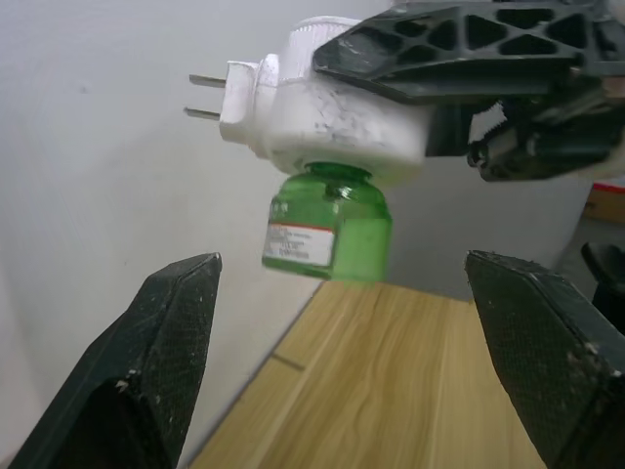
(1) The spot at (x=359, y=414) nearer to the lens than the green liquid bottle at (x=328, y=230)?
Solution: No
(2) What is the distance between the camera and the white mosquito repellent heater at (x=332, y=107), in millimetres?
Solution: Maybe 103 millimetres.
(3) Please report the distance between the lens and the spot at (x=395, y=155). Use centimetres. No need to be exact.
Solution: The camera is 11 centimetres from the spot at (x=395, y=155).
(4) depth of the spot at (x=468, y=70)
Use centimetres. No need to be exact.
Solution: The depth is 9 centimetres.
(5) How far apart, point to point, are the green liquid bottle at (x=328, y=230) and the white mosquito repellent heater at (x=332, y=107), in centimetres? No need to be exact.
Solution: Just about 3 centimetres.
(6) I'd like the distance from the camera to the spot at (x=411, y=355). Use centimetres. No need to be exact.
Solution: About 51 centimetres from the camera.
